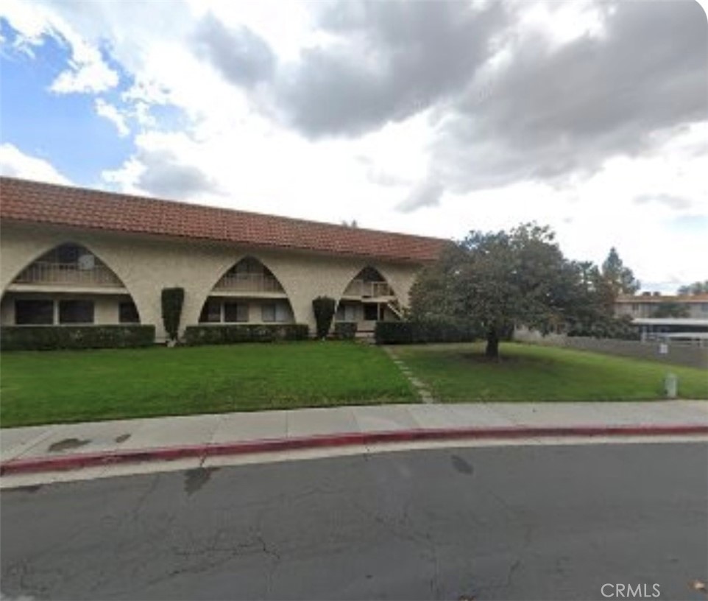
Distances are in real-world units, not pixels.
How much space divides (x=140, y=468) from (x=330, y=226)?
79.5 ft

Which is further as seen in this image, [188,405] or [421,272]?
[421,272]

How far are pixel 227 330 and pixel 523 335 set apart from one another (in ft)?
64.5

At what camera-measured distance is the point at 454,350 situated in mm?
22172

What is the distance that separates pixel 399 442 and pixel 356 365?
7.77 m

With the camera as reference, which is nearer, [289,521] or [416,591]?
[416,591]

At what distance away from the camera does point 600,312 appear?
16.1 m

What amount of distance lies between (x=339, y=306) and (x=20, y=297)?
1654 cm

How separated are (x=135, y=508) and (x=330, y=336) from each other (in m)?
23.6

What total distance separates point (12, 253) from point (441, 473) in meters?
22.6

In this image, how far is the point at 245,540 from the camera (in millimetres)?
4887

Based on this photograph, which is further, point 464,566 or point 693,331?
point 693,331

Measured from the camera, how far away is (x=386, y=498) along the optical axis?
19.6 ft

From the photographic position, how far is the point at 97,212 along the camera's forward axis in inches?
919

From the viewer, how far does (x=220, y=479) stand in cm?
664

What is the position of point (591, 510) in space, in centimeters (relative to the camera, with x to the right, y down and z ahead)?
(258, 228, 567)

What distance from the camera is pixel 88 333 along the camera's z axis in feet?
72.5

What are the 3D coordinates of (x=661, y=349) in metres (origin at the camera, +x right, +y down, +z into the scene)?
(12.28, 1.96, 20.88)

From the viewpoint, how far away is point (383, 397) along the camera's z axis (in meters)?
11.5

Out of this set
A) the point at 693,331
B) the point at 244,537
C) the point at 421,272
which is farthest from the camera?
the point at 693,331

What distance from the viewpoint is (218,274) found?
2712cm

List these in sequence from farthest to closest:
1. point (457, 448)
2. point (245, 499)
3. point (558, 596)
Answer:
point (457, 448) → point (245, 499) → point (558, 596)

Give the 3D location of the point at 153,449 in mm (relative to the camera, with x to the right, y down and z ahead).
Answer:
(-2928, 2176, 7625)
